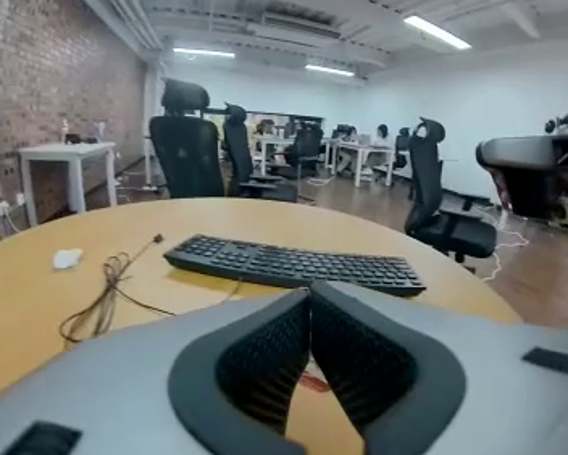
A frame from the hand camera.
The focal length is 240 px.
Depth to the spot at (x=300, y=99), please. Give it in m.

4.26

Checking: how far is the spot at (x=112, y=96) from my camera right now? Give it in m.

2.73

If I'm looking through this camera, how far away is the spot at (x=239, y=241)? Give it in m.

0.51

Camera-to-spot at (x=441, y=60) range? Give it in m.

3.03

